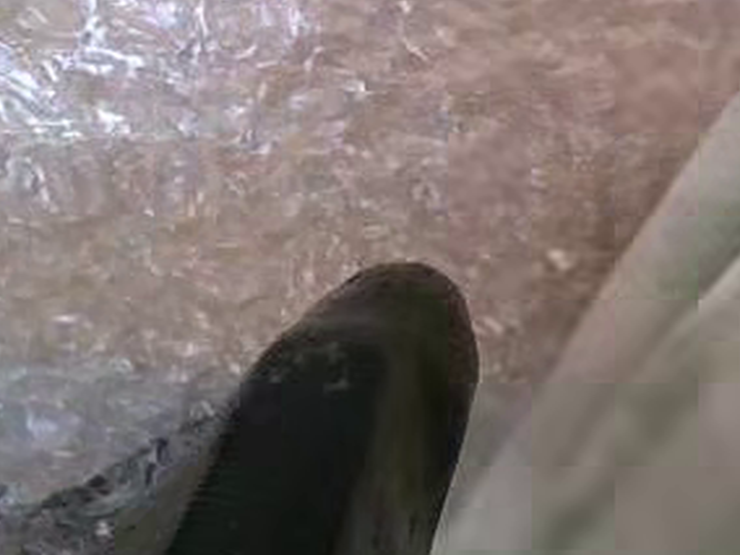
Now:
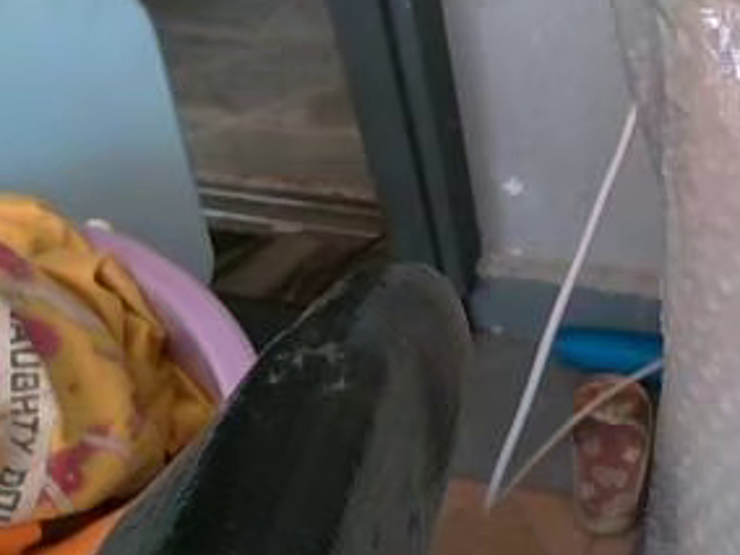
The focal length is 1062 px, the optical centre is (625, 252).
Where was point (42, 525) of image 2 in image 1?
out of view
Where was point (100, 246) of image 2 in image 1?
out of view
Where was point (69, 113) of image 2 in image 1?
out of view
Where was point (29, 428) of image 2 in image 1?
out of view
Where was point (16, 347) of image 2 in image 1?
out of view
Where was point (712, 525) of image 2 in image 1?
out of view
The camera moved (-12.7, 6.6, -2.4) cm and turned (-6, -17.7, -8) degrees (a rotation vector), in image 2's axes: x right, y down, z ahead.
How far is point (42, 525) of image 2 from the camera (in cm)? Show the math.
In image 1: out of view, so can't triangulate
Estimated depth ≈ 31.8 cm
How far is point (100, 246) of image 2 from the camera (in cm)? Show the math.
In image 1: out of view, so can't triangulate
Estimated depth ≈ 40.1 cm
